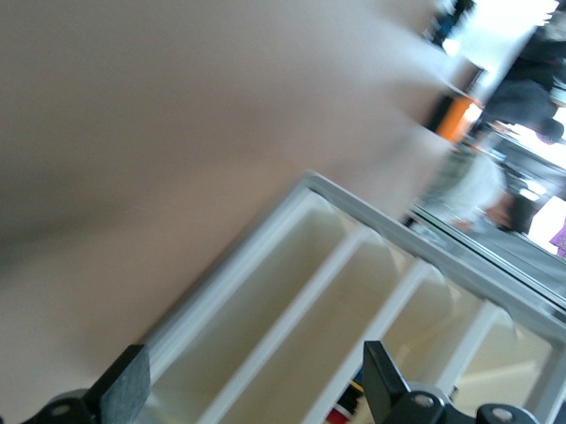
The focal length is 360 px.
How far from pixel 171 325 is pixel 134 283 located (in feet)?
0.26

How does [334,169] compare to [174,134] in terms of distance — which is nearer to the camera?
[174,134]

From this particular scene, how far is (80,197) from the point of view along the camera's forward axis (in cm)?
19.0

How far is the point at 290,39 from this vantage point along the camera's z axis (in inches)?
9.80

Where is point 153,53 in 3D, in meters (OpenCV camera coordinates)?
(-0.063, -0.077, 0.174)

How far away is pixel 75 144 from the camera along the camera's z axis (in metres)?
0.17

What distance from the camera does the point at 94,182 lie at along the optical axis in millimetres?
191

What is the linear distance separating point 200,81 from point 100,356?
233 millimetres

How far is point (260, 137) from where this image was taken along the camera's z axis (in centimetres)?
29.0

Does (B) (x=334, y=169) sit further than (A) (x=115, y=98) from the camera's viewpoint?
Yes

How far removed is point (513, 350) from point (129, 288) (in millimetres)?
343

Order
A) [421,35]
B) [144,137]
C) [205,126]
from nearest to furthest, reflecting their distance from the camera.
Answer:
[144,137] → [205,126] → [421,35]

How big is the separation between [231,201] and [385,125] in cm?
31.9

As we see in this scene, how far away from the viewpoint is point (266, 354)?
0.32 meters

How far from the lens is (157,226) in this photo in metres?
0.26

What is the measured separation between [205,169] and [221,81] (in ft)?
0.21

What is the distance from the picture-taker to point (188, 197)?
0.864 feet

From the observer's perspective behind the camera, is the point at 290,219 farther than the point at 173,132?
Yes

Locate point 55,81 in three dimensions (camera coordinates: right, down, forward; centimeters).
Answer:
(-9.3, -5.4, 14.8)

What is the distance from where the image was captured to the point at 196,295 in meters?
0.34

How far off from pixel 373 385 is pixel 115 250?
0.590ft

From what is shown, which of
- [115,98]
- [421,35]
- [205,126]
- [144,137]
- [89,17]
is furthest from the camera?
[421,35]

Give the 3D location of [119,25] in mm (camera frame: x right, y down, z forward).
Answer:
(-70, -80, 155)
